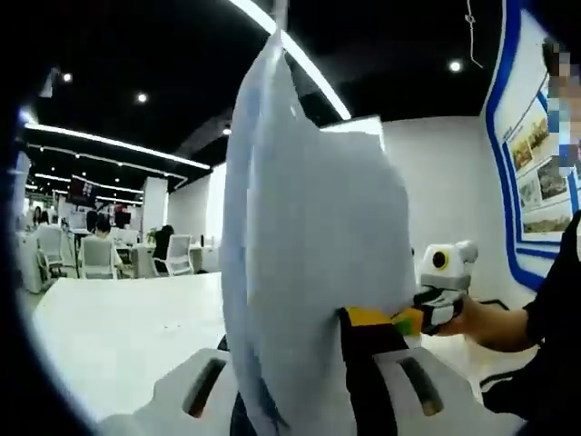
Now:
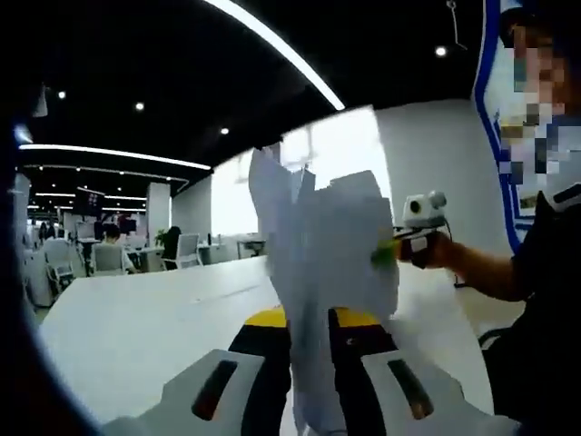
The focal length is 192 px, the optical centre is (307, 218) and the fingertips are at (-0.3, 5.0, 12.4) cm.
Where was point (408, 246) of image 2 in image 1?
[428, 318]
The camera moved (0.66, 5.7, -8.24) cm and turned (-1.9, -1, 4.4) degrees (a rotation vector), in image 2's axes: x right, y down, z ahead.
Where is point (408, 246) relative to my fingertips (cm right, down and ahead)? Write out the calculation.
Match in image 1: (428, 318)
Lens distortion: too large to triangulate
Depth by eye ≈ 30.4 cm
Right of the camera ≈ 17.8 cm
Down from the camera ≈ 4.9 cm
From the fingertips = (right, down, depth) − fingertips = (17.8, 4.9, 30.4) − (-0.3, 5.0, 12.4) = (18.1, -0.1, 18.0) cm
Would the fingertips close on that exact spot? no
